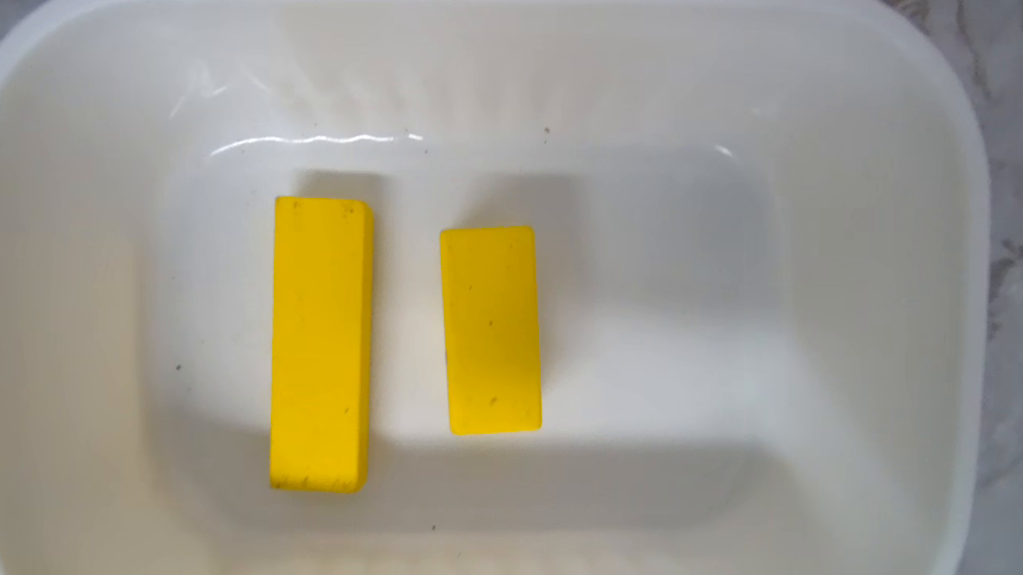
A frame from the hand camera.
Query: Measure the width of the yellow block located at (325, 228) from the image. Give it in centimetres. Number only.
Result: 3.1
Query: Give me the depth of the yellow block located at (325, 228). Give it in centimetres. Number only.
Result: 16.7
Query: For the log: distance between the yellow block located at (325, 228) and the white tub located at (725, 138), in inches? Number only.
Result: 5.3
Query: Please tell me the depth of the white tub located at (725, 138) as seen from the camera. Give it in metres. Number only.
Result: 0.174
